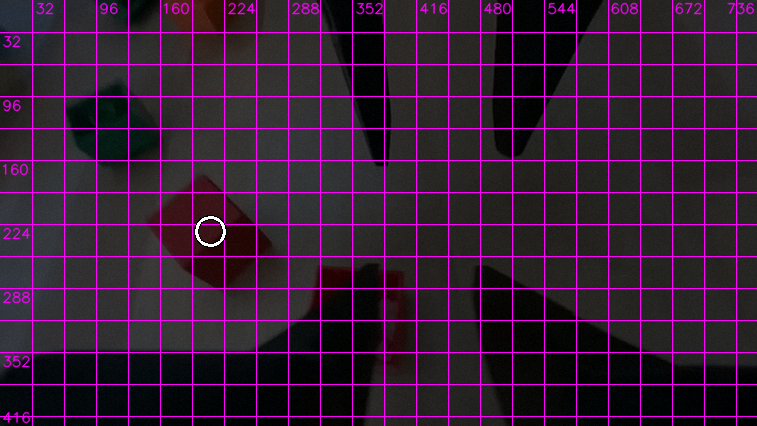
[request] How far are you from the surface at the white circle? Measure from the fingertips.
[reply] Roughly 8.4 cm.
